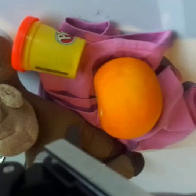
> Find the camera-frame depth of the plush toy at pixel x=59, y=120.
26.3 cm.
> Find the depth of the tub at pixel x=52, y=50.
23.0 cm.
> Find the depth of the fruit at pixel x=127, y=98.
22.3 cm.
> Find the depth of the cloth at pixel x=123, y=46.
24.6 cm.
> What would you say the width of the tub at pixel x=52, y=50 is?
4.1 cm.
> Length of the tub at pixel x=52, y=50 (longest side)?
5.8 cm.
